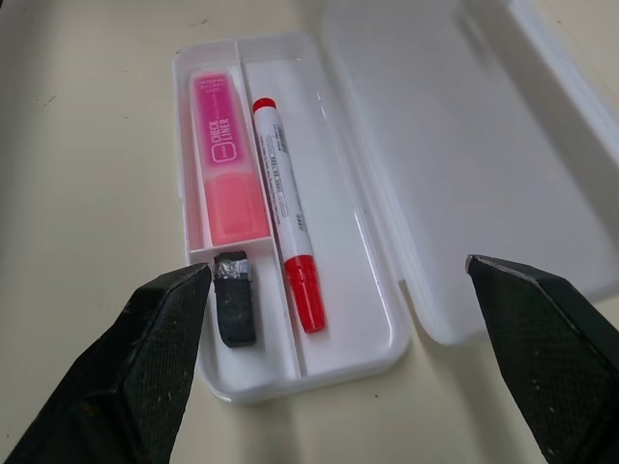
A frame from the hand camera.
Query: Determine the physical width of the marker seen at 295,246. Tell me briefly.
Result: My estimate is 1.3 centimetres.
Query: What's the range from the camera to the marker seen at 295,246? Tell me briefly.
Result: I'd estimate 17.4 centimetres.
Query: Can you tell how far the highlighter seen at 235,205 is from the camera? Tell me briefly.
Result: Close to 17.8 centimetres.
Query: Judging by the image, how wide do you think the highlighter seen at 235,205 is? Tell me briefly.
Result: I'd estimate 2.6 centimetres.
